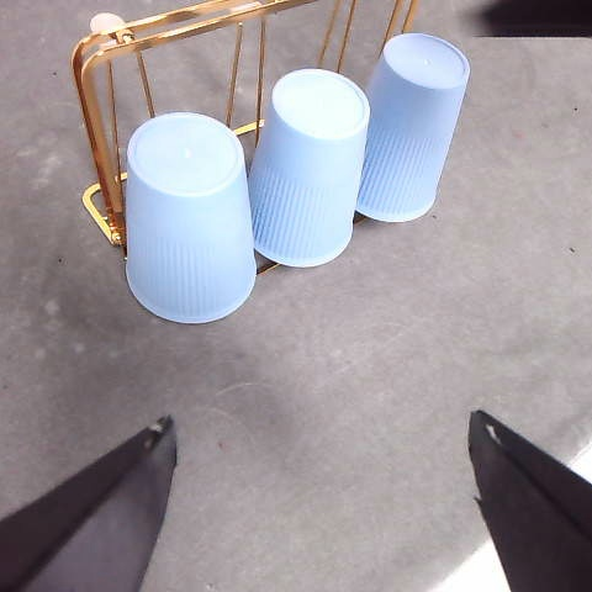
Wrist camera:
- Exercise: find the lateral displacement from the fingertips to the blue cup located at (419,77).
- 5.7 centimeters to the right.
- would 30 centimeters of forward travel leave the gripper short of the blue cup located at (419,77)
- Nope.
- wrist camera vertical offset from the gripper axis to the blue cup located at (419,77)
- 7.7 centimeters up.
